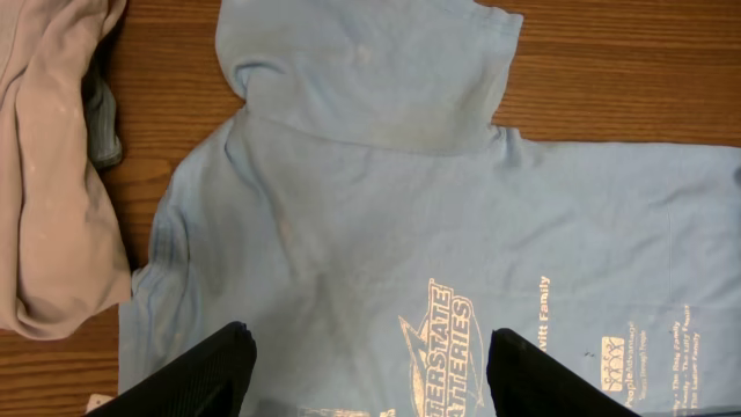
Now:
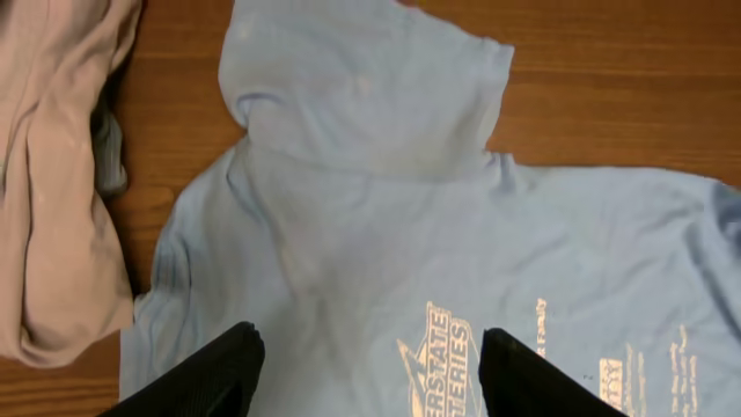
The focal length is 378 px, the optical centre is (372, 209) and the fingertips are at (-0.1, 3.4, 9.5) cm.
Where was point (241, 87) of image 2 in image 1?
[239, 55]
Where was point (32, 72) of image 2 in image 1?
[18, 33]
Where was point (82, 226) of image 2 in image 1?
[76, 198]
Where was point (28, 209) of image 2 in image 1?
[19, 179]
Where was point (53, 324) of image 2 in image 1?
[50, 297]
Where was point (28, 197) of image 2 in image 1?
[19, 167]
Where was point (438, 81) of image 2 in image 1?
[443, 52]
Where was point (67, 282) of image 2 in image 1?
[62, 254]
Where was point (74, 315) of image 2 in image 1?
[71, 289]
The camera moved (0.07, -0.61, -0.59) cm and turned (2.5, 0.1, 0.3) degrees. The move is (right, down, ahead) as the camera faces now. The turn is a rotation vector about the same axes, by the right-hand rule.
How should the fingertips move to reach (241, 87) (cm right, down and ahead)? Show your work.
Match in image 1: (239, 55)
Lens distortion: small
Corrected for the turn = (239, 55) rotated by (-2.5, -0.1, -0.3) degrees = (240, 75)
Shift in y = 75 - 87 = -12 px
Pixels from centre = 75 - 209 = -134 px
Depth = (focal length * move down - pixels from centre * move ahead) / shift = (378 * (-0.61) - (-134) * (-0.59)) / (-12) = (-230.58 - 79.06) / (-12) = -309.64 / (-12) = 25.8 cm
Right of the camera = (x - centre x) * depth / focal length = (241 - 372) * 25.8 / 378 = -8.9 cm
Down from the camera = (y - centre y) * depth / focal length = (87 - 209) * 25.8 / 378 = -8.3 cm
From the fingertips = (right, down, depth) - fingertips = (-8.9, -8.3, 25.8) - (-0.1, 3.4, 9.5) = (-8.8, -11.7, 16.3) cm
If I closed now, would that point be between the fingertips? no
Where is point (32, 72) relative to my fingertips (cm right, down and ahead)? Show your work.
Match in image 1: (18, 33)
Lens distortion: small
Corrected for the turn = (18, 33) rotated by (-2.5, -0.1, -0.3) degrees = (23, 54)
Shift in y = 54 - 72 = -18 px
Pixels from centre = 54 - 209 = -155 px
Depth = (focal length * move down - pixels from centre * move ahead) / shift = (378 * (-0.61) - (-155) * (-0.59)) / (-18) = (-230.58 - 91.45) / (-18) = -322.03 / (-18) = 17.9 cm
Right of the camera ≈ -16.3 cm
Down from the camera ≈ -6.6 cm
From the fingertips = (right, down, depth) - fingertips = (-16.3, -6.6, 17.9) - (-0.1, 3.4, 9.5) = (-16.2, -10.0, 8.4) cm
If I closed now, would that point be between the fingertips? no
